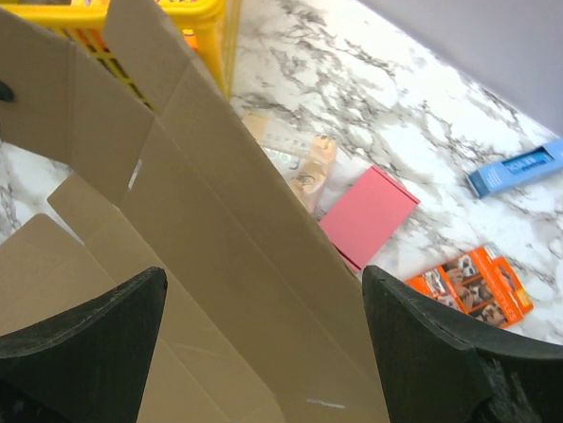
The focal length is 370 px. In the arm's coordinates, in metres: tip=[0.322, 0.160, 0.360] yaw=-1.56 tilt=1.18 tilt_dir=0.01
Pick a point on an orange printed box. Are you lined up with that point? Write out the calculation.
Orange printed box: at (478, 284)
Spot straight below the gripper: (277, 322)
Gap right in the picture ~ 0.251 m
Gap up in the picture ~ 0.040 m
Picture right, in the arm's axes = (cos(yaw), sin(yaw)) = (cos(-1.56), sin(-1.56)) = (0.011, -1.000)
Picture up, in the arm's axes = (-sin(yaw), cos(yaw)) = (1.000, 0.011)
Move = gap right * picture right + gap up * picture up = 0.251 * (0.011, -1.000) + 0.040 * (1.000, 0.011) = (0.043, -0.251) m
Target = tip + move = (0.322, 0.160) + (0.043, -0.251) = (0.365, -0.091) m
Distance to move = sqrt(0.043**2 + (-0.251)**2) = 0.255 m
Lined up (within 0.02 m)? 0.255 >= 0.02, so no
